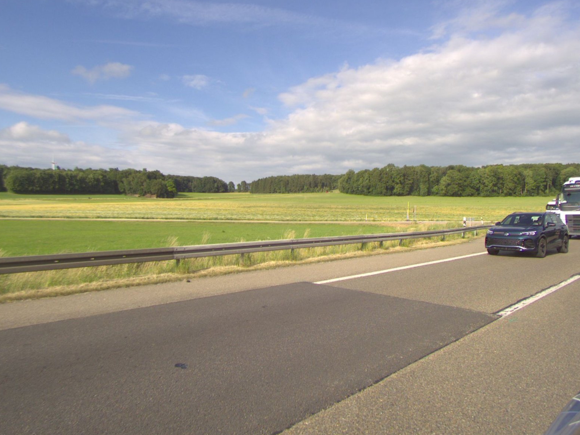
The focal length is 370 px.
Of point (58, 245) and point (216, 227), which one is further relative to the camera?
point (216, 227)

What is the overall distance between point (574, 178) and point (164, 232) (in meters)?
41.0

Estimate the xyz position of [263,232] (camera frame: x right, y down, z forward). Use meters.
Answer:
(-3.33, 1.80, 46.17)

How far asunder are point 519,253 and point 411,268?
6.76 metres

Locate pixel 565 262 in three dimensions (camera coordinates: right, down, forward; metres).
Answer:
(8.61, 1.34, 11.60)

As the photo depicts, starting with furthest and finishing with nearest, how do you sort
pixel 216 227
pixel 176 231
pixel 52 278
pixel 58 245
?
1. pixel 216 227
2. pixel 176 231
3. pixel 58 245
4. pixel 52 278

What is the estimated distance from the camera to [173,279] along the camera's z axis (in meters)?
8.71

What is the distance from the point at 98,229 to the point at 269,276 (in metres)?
51.1

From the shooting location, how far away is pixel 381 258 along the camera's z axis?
12920 millimetres

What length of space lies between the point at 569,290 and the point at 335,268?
527 centimetres

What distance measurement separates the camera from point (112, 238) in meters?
37.7

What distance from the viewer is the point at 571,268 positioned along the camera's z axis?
33.9 ft

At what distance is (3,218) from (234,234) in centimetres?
5943

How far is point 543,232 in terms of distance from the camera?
1325 cm

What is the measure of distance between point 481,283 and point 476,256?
589cm

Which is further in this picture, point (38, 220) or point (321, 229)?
point (38, 220)

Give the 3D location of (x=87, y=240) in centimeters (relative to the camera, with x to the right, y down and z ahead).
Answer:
(-1971, 214, 3577)

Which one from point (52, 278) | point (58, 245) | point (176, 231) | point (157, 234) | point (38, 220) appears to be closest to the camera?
point (52, 278)

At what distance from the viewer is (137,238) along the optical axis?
3813 centimetres

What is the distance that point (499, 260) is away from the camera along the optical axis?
12116 mm

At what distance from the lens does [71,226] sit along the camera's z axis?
57269 mm

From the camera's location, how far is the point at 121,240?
35.4 metres
